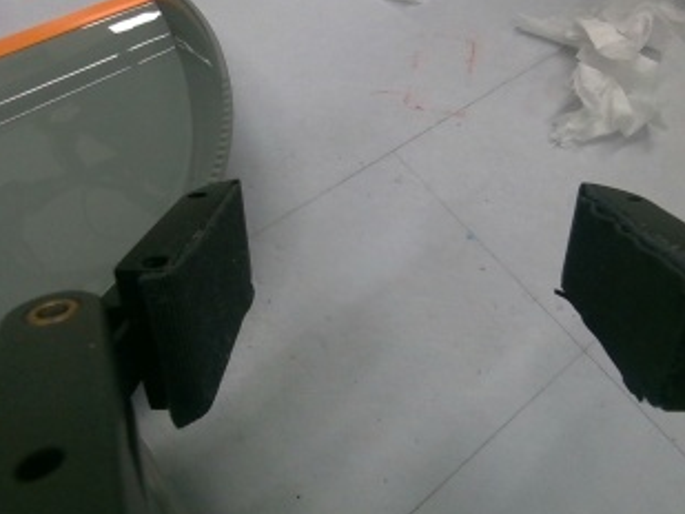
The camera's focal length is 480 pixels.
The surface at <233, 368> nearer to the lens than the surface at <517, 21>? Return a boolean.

true

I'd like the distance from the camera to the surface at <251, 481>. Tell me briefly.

Estimated at 12.7 cm.

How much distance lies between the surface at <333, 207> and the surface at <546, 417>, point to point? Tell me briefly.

Close to 9.3 cm.

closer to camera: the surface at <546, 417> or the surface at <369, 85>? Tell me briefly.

The surface at <546, 417>, it seems.

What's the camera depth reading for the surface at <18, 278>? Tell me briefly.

15.3 cm.

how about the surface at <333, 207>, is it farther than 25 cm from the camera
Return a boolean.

false

